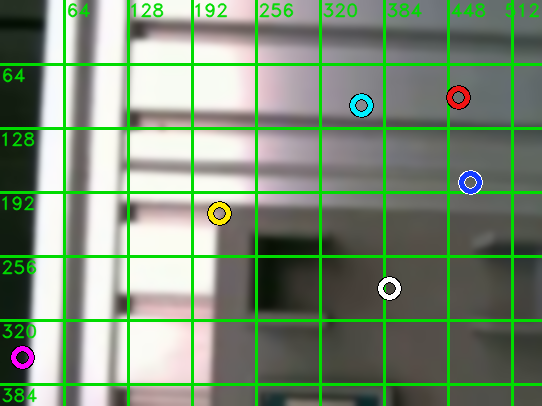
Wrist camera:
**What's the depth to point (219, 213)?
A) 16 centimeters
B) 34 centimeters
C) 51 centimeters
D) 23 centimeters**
B) 34 centimeters

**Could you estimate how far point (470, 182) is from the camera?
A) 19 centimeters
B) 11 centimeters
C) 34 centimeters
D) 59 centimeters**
C) 34 centimeters

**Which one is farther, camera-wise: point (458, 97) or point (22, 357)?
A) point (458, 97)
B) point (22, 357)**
B) point (22, 357)

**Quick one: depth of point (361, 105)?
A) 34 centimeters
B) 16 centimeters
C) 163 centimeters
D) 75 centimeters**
A) 34 centimeters

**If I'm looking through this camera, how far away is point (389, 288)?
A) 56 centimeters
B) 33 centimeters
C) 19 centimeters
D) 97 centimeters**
B) 33 centimeters

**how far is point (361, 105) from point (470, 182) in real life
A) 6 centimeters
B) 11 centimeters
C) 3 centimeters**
A) 6 centimeters

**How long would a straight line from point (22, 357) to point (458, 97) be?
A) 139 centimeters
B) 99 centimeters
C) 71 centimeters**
B) 99 centimeters

